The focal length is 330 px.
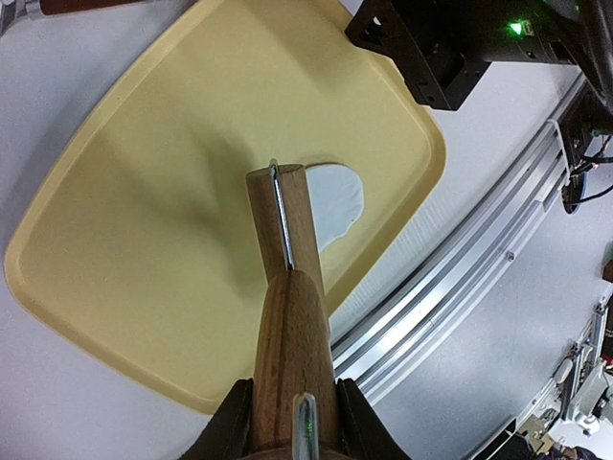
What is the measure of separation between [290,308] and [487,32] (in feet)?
0.456

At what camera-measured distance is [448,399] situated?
1.118 ft

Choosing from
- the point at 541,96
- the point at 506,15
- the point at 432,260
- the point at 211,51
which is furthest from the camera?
the point at 541,96

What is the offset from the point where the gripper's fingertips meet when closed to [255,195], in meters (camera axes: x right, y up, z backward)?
(-0.021, 0.065, -0.059)

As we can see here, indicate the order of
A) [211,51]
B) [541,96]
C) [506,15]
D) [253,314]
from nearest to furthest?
[506,15]
[211,51]
[253,314]
[541,96]

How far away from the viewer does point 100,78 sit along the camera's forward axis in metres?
0.167

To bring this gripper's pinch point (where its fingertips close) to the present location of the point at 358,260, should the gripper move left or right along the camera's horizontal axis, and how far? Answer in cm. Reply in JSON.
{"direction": "right", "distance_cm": 4.8}

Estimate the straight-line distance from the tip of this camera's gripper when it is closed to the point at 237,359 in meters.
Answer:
0.165

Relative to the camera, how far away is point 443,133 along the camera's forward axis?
0.261 metres

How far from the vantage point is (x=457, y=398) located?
0.349 metres

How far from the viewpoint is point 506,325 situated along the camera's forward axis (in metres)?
0.350

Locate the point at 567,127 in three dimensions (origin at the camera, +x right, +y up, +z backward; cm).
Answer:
(35.5, 12.7, -31.7)

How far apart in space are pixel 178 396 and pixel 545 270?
0.470 m

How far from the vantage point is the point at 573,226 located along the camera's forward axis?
37.7cm

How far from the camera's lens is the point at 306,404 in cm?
6.9

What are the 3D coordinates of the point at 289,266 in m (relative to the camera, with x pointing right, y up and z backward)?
(-0.004, -0.019, -0.143)

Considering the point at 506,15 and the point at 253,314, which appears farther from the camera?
the point at 253,314

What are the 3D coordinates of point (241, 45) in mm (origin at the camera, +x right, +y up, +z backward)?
(-38, 118, -192)

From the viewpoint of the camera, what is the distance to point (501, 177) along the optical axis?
0.301m

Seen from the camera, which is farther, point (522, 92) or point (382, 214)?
point (522, 92)

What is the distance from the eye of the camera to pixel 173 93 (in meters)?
0.186

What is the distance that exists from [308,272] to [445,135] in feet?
0.652

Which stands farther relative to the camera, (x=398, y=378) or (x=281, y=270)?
(x=398, y=378)

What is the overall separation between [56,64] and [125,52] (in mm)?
49

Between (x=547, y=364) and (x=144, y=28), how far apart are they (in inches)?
29.54

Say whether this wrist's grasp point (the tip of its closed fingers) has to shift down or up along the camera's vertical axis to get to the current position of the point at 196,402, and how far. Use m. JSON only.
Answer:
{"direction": "down", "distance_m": 0.098}

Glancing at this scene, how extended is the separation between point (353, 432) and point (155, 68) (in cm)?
21.3
